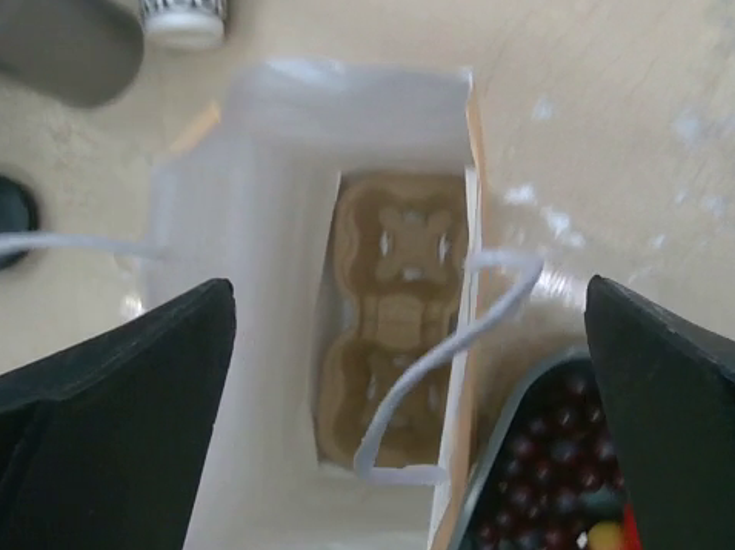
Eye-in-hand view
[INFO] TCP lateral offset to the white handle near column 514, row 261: 78 millimetres right
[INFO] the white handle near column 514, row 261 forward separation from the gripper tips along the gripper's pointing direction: 193 millimetres
